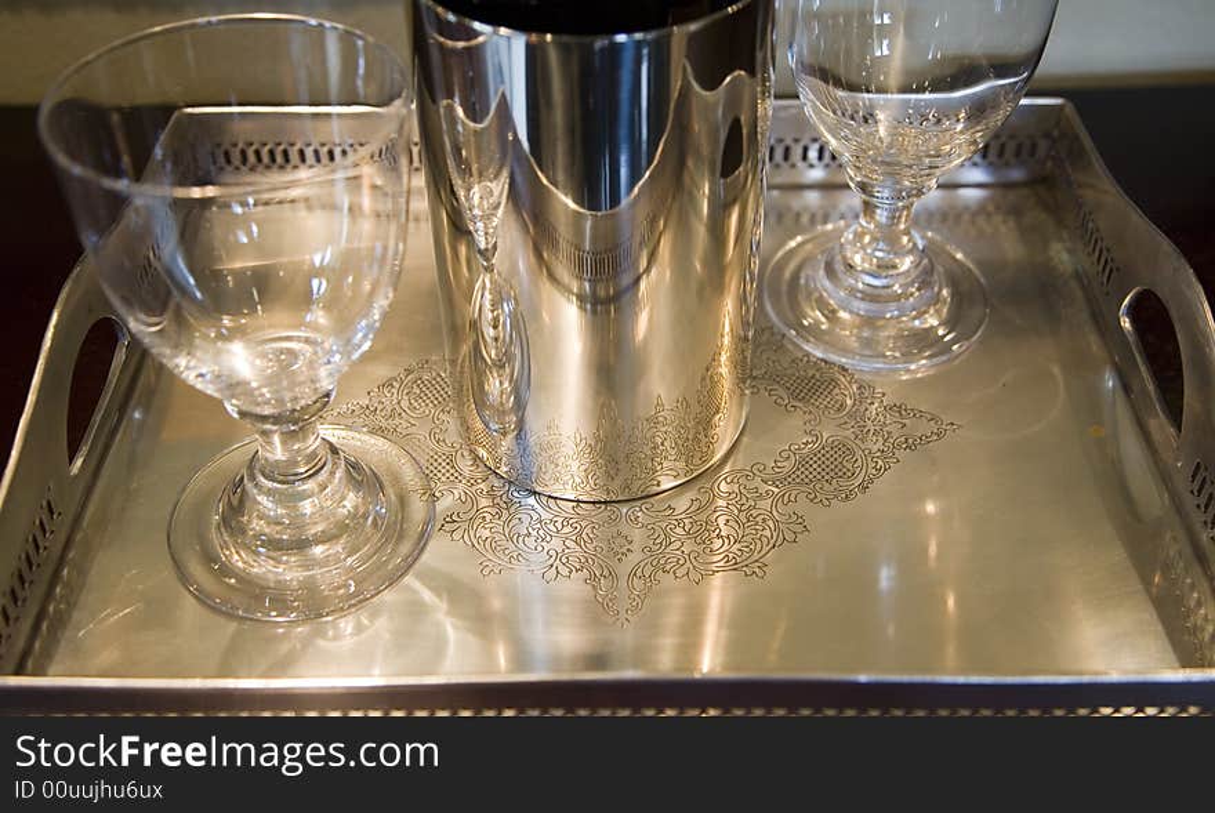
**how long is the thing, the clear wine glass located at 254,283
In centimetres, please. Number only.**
15.1

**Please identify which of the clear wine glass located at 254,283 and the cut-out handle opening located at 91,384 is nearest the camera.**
clear wine glass

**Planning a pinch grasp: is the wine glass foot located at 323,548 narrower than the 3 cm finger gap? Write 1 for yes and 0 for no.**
0

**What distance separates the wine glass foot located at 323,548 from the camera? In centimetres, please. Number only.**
50.1

